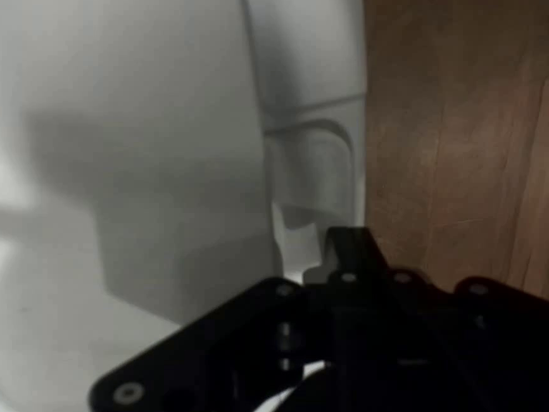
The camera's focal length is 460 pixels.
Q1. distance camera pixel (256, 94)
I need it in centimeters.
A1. 14.2 centimeters

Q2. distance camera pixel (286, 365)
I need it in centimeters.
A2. 12.2 centimeters

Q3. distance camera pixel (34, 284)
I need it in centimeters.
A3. 15.2 centimeters

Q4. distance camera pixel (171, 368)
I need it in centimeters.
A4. 9.1 centimeters

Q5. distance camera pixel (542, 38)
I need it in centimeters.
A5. 84.7 centimeters

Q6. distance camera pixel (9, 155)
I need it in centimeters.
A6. 13.6 centimeters

